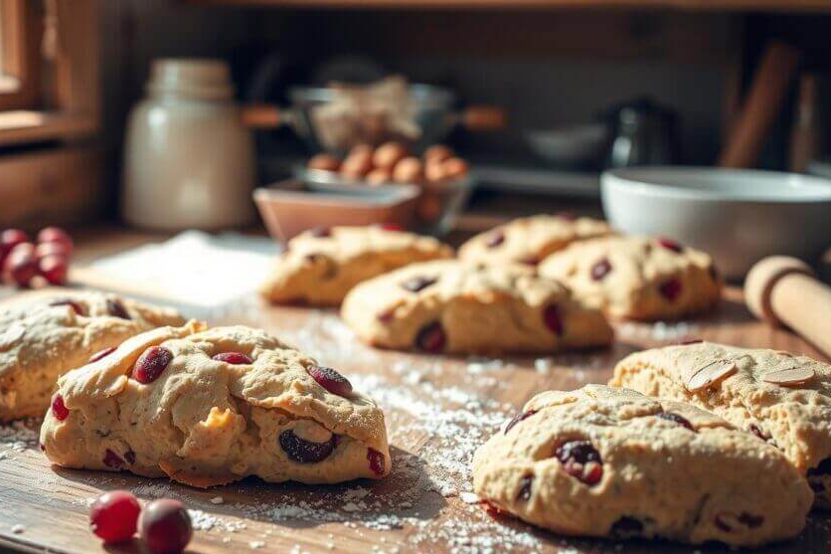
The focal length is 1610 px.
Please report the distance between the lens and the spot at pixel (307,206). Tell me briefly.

I'd say 4.1 feet.

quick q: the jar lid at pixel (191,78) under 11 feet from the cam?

Yes.

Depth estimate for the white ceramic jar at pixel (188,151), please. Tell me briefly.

I'd estimate 4.5 feet.

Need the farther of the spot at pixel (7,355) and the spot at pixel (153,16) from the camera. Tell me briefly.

The spot at pixel (153,16) is the more distant one.

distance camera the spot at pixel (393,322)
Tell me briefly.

It's 3.5 feet away.

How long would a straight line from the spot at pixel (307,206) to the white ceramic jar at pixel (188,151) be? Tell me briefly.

Just about 0.5 feet.

